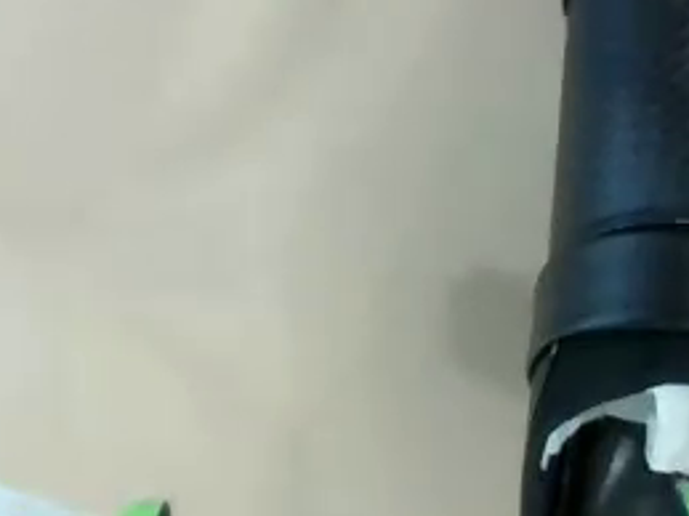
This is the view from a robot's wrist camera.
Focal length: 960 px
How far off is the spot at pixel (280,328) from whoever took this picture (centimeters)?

roughly 32.7 centimeters

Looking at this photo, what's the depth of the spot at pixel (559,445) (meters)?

roughly 0.201 meters

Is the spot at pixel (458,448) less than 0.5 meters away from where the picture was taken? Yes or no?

yes

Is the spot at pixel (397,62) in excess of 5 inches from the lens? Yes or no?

yes

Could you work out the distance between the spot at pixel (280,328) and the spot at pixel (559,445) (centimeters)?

roughly 14.5 centimeters

